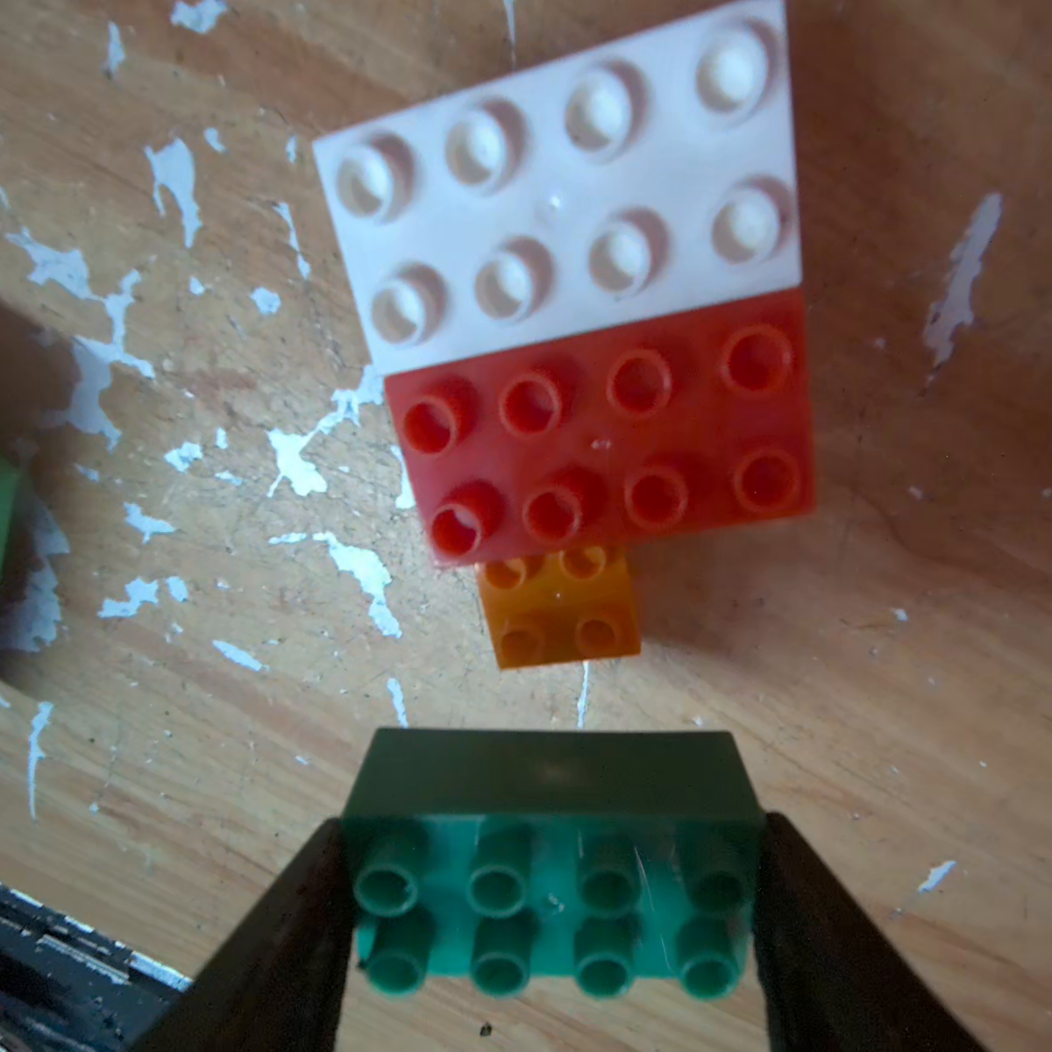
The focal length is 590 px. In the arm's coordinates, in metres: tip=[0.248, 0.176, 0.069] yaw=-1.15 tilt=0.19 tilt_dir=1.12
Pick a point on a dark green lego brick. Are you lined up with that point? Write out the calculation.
Dark green lego brick: at (541, 852)
Spot straight below the gripper: (560, 850)
Gap right in the picture ≈ -0.002 m
Gap up in the picture ≈ 0.008 m
Picture right, in the arm's axes = (cos(yaw), sin(yaw)) = (cos(-1.15), sin(-1.15)) = (0.408, -0.913)
Picture up, in the arm's axes = (-sin(yaw), cos(yaw)) = (0.913, 0.408)
Move = gap right · picture right + gap up · picture up = -0.002 · (0.408, -0.913) + 0.008 · (0.913, 0.408) = (0.006, 0.005) m
New position = tip + move = (0.248, 0.176) + (0.006, 0.005) = (0.254, 0.181) m
Distance to move = √(0.006² + 0.005²) = 0.008 m
Lined up (within 0.02 m)? 0.008 < 0.02, so yes
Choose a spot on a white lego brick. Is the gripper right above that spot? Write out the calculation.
White lego brick: at (570, 199)
Spot straight below the gripper: (560, 850)
Gap right in the picture ≈ -0.002 m
Gap up in the picture ≈ 0.092 m
Picture right, in the arm's axes = (cos(yaw), sin(yaw)) = (cos(-1.15), sin(-1.15)) = (0.408, -0.913)
Picture up, in the arm's axes = (-sin(yaw), cos(yaw)) = (0.913, 0.408)
Move = gap right · picture right + gap up · picture up = -0.002 · (0.408, -0.913) + 0.092 · (0.913, 0.408) = (0.083, 0.039) m
New position = tip + move = (0.248, 0.176) + (0.083, 0.039) = (0.331, 0.215) m
Distance to move = √(0.083² + 0.039²) = 0.092 m
Lined up (within 0.02 m)? 0.092 ≥ 0.02, so no
